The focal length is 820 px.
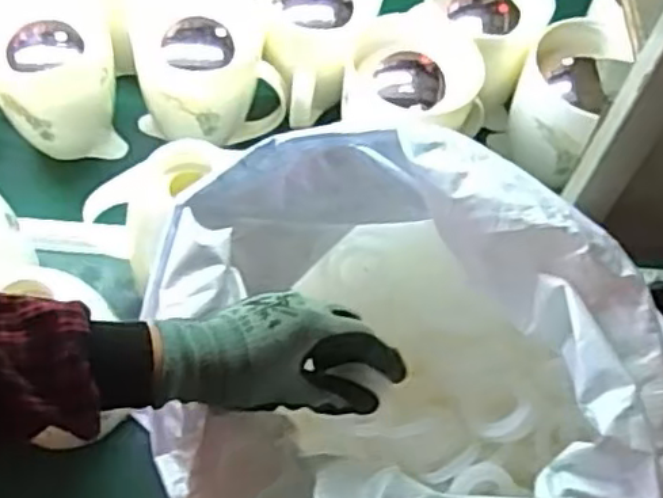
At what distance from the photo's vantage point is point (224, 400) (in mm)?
522

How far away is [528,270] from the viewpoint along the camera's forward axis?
0.602m

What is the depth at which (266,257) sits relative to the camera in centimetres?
66.9

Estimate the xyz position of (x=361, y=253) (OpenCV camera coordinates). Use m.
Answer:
(0.028, 0.004, 0.767)

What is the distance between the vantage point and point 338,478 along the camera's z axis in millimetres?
530

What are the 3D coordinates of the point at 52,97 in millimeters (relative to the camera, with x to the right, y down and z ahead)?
(-312, -169, 899)

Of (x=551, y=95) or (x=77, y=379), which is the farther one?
(x=551, y=95)

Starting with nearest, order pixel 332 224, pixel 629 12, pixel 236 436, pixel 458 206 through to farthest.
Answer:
pixel 236 436, pixel 458 206, pixel 332 224, pixel 629 12

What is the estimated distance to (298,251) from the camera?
67.8 centimetres

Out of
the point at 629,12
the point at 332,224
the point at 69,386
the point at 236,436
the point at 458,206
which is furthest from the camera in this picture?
the point at 629,12

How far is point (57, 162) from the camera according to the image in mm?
1033

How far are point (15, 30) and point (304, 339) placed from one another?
0.610 m

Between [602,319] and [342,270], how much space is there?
0.257 meters

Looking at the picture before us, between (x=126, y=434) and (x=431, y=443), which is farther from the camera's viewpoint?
(x=126, y=434)

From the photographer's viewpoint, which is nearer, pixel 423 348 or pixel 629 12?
pixel 423 348

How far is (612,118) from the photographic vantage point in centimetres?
72.2

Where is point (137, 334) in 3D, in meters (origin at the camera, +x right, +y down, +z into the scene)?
(-0.122, 0.054, 0.514)

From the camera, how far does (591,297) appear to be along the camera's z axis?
1.921 feet

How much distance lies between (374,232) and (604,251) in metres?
0.239

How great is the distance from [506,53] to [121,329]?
24.80 inches

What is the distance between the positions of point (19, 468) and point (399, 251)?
437 millimetres

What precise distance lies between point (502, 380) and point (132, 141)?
588 mm

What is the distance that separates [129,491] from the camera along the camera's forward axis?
32.37 inches
